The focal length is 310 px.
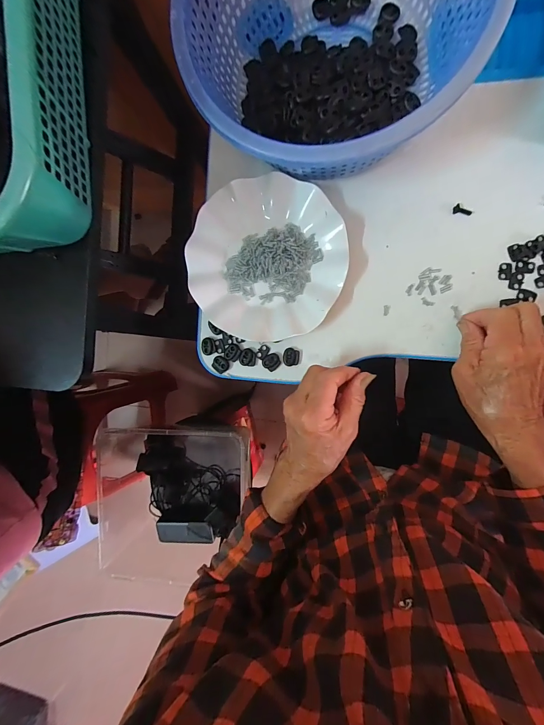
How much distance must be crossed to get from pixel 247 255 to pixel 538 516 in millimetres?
386

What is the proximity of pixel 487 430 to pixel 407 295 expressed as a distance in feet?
0.52

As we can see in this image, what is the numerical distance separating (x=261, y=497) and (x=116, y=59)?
0.59 metres

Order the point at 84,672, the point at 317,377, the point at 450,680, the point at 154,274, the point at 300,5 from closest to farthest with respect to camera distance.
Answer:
the point at 450,680
the point at 317,377
the point at 300,5
the point at 154,274
the point at 84,672

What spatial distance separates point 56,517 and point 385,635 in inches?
24.66

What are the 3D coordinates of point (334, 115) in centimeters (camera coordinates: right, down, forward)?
(6.3, -24.8, 31.3)

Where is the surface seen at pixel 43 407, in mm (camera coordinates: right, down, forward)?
(-435, 86, 594)

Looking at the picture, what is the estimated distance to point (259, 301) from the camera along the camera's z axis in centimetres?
37.4

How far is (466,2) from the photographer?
0.915ft

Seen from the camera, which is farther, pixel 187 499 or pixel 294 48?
pixel 187 499

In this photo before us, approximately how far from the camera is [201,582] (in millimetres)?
365

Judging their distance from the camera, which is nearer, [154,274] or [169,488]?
[154,274]

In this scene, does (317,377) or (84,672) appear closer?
(317,377)

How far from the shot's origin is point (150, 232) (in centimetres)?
128.8

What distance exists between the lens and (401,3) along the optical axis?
336 millimetres

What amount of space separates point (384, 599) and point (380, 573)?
2.6 cm

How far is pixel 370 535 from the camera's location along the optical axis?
1.077 feet

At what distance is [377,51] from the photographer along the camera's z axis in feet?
1.09

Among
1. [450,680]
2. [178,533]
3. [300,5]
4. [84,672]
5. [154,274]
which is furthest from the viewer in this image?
[84,672]

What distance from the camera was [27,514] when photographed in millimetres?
512

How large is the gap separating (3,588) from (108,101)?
1.16 m

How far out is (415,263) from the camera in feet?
1.13

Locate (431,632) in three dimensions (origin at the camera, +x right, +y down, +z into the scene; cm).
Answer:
(11.0, 18.7, 21.6)
